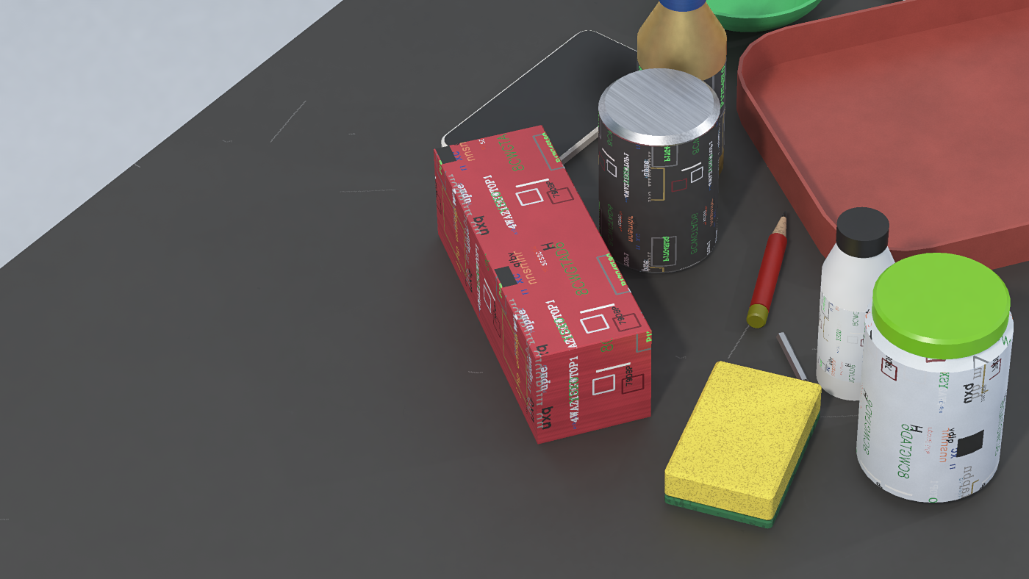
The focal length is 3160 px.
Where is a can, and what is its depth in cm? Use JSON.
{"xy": [658, 170], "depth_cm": 190.4}
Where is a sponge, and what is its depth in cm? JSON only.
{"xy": [743, 444], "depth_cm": 181.3}
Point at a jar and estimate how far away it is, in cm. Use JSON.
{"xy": [934, 378], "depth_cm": 174.0}
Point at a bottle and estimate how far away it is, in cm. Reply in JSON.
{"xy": [849, 297], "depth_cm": 182.4}
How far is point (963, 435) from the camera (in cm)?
177.1
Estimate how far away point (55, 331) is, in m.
1.939
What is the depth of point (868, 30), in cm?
212.2
